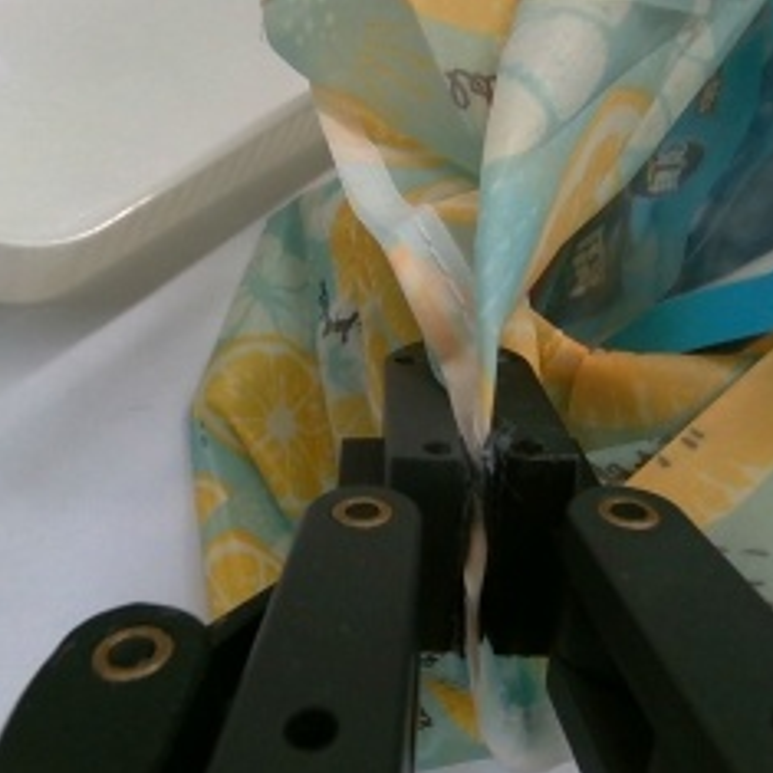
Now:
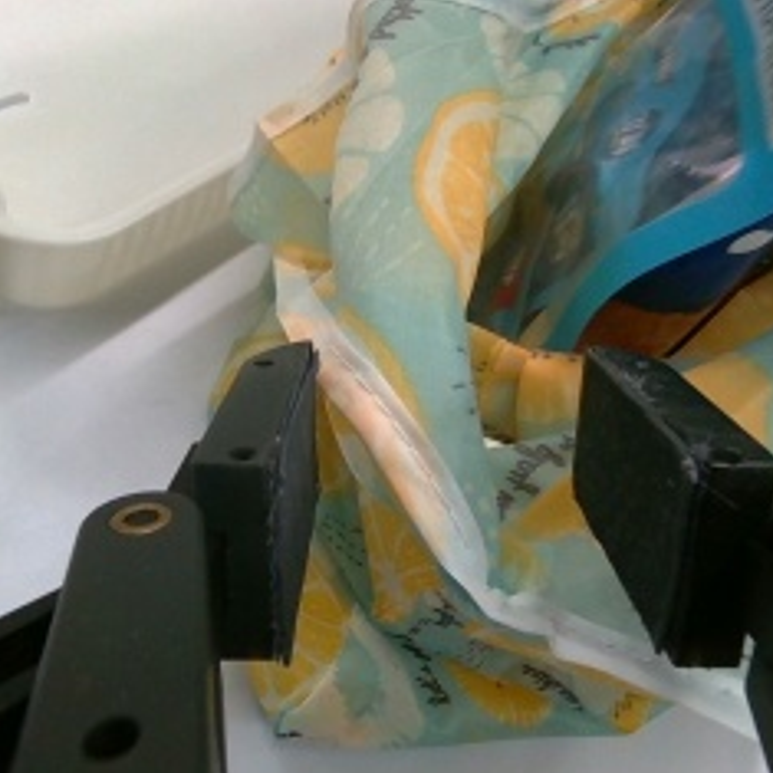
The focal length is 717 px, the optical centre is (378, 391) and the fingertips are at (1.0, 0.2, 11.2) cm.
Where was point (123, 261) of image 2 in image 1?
[101, 255]
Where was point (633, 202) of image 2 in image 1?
[670, 261]
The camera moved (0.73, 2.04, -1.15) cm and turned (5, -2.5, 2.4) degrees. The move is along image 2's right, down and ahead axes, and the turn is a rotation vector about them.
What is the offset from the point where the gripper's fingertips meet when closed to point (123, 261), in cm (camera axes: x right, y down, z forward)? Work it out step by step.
In image 1: (101, 255)
Lens distortion: small
Corrected for the turn = (101, 255) rotated by (-5, 2.5, -2.4) degrees = (135, 331)
Parallax in y = 331 - 261 = 70 px
Pixels from centre = 331 - 391 = -60 px
Depth = (focal length * move down - pixels from centre * move ahead) / parallax = (717 * 2.04 - (-60) * (-1.15)) / 70 = (1462.68 - 69) / 70 = 1393.68 / 70 = 19.9 cm
Right of the camera = (x - centre x) * depth / focal length = (123 - 378) * 19.9 / 717 = -7.1 cm
Down from the camera = (y - centre y) * depth / focal length = (261 - 391) * 19.9 / 717 = -3.6 cm
From the fingertips = (right, down, depth) - fingertips = (-7.1, -3.6, 19.9) - (1.0, 0.2, 11.2) = (-8.1, -3.8, 8.7) cm
Would closing now pinch that exact spot? no
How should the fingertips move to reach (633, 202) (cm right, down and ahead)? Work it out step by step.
In image 1: (670, 261)
Lens distortion: small
Corrected for the turn = (670, 261) rotated by (-5, 2.5, -2.4) degrees = (699, 310)
Parallax in y = 310 - 202 = 108 px
Pixels from centre = 310 - 391 = -81 px
Depth = (focal length * move down - pixels from centre * move ahead) / parallax = (717 * 2.04 - (-81) * (-1.15)) / 108 = (1462.68 - 93.15) / 108 = 1369.53 / 108 = 12.7 cm
Right of the camera = (x - centre x) * depth / focal length = (633 - 378) * 12.7 / 717 = 4.5 cm
Down from the camera = (y - centre y) * depth / focal length = (202 - 391) * 12.7 / 717 = -3.3 cm
From the fingertips = (right, down, depth) - fingertips = (4.5, -3.3, 12.7) - (1.0, 0.2, 11.2) = (3.5, -3.5, 1.5) cm
Would closing now pinch that exact spot? no
